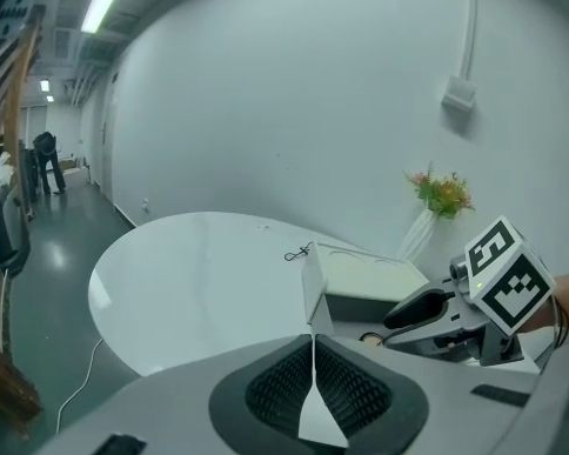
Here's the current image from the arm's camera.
the box seen at [361, 299] camera depth = 23.1 centimeters
the spot at [399, 243] camera distance = 50.3 centimeters
the spot at [365, 375] vs the spot at [198, 298] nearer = the spot at [365, 375]
the spot at [420, 159] z-depth = 42.3 centimeters
the spot at [335, 315] camera range = 24.5 centimeters
the box seen at [361, 299]–the spot at [198, 298] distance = 25.3 centimeters
depth reading for the spot at [360, 262] = 32.5 centimeters
